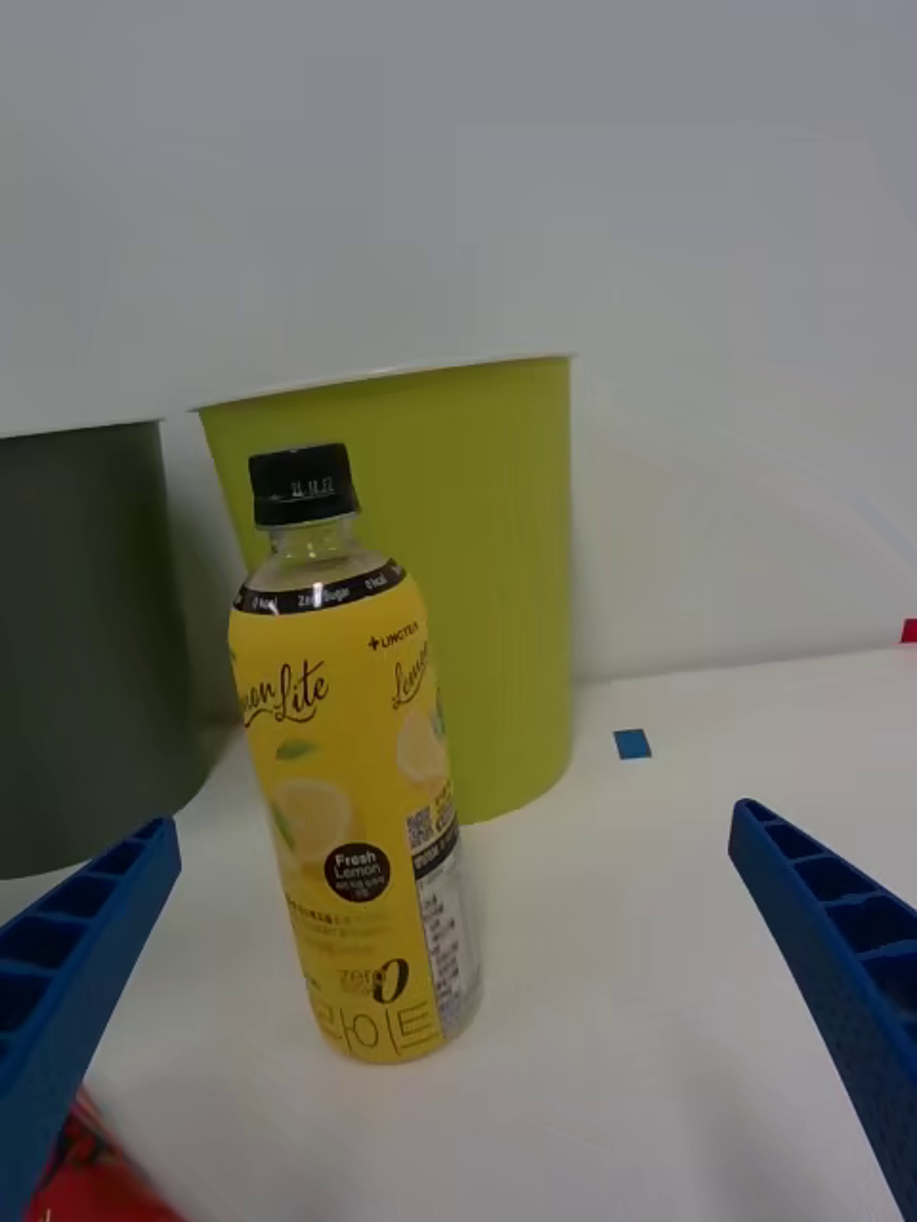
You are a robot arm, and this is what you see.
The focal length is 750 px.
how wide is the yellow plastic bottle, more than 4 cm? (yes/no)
Yes
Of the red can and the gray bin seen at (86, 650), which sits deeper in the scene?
the gray bin
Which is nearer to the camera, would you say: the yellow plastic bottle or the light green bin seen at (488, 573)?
the yellow plastic bottle
